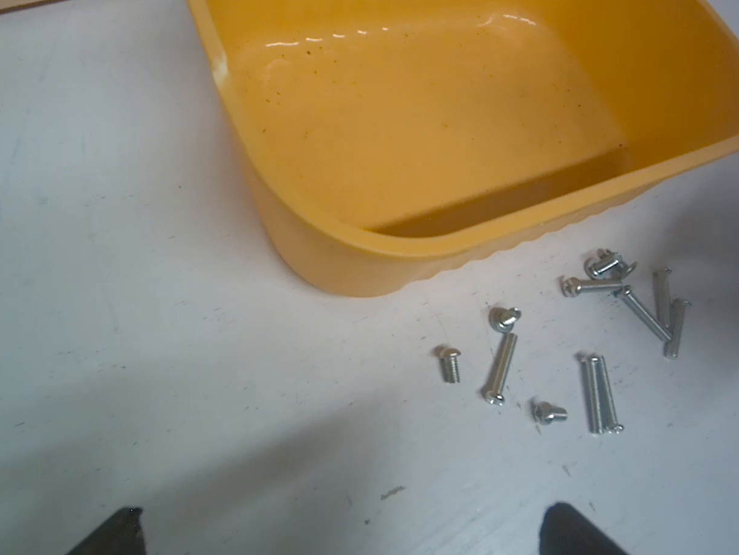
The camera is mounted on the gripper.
The z-distance from the camera to the screws @ (603, 390) is 19 centimeters.
The Euclidean distance from the spot at pixel (266, 88) to the screws @ (603, 390) measures 21 centimeters.
The distance between the lens and the box @ (340, 250) is 12 centimeters.
